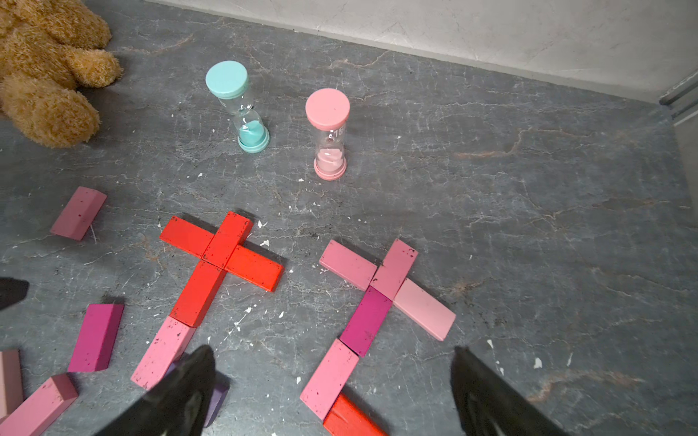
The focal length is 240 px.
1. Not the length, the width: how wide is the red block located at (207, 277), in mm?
33 mm.
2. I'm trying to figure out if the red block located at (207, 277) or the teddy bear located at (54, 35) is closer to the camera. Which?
The red block.
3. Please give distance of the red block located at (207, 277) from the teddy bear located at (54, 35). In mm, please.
442 mm.
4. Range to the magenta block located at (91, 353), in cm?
24.4 cm.
